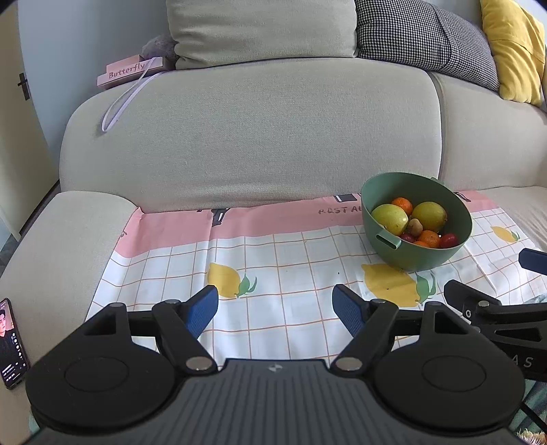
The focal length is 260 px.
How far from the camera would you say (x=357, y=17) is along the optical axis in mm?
446

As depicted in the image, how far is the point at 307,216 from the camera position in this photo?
463 mm

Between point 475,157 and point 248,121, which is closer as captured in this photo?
point 248,121

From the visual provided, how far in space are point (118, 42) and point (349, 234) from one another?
779 millimetres

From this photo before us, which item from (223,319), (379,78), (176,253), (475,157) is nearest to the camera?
(223,319)

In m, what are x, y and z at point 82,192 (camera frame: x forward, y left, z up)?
(0.481, 0.468, 0.084)

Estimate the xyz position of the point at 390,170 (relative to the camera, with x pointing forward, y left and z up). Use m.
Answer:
(0.522, -0.255, 0.128)

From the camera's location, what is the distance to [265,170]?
0.505 m

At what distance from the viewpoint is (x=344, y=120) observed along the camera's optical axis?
1.558 feet

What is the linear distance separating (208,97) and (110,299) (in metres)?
0.419

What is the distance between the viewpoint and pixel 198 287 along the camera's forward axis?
35.6 cm

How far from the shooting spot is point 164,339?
0.070 meters

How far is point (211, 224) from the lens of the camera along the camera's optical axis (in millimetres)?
466

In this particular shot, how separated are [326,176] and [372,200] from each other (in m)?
0.131

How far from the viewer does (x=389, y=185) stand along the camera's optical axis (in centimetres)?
42.7

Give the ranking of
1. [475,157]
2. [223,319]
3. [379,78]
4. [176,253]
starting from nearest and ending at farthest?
[223,319] → [176,253] → [379,78] → [475,157]

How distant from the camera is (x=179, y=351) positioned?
65mm

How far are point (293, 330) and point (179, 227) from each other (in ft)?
0.975

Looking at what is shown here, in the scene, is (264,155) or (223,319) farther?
(264,155)

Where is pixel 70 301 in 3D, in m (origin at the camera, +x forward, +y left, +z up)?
(0.306, 0.340, -0.122)

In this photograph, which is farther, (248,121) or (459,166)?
(459,166)

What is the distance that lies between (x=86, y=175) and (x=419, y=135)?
2.594ft

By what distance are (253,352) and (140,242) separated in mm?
319
